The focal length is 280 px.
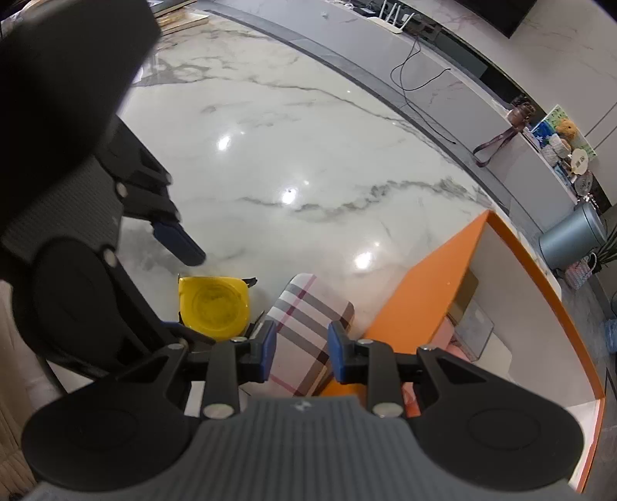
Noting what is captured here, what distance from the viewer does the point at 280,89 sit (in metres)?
0.38

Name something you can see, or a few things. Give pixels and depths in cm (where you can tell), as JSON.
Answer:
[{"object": "box", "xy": [416, 300]}, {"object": "plaid case", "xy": [304, 327], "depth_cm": 20.9}, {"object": "grey bin", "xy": [570, 239]}]

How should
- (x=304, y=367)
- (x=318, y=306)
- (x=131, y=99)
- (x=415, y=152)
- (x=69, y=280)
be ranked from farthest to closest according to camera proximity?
(x=415, y=152), (x=131, y=99), (x=318, y=306), (x=304, y=367), (x=69, y=280)

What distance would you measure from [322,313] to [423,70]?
1.57 m

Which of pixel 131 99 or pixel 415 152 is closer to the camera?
pixel 131 99

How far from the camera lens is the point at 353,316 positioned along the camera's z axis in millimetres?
230

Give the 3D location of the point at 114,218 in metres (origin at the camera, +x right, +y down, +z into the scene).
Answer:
(-0.085, -0.019, 0.110)

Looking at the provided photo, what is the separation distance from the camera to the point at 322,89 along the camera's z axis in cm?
40.9

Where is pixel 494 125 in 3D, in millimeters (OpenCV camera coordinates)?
(1004, -707, 1152)

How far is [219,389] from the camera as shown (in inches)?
2.53

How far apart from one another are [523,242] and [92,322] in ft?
1.87

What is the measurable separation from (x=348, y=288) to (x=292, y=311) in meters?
0.07

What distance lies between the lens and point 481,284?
0.772 ft

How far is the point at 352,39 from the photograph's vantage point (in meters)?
1.30

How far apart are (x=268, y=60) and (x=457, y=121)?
4.306 ft

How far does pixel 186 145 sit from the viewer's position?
27.9 centimetres

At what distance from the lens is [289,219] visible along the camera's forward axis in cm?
27.4
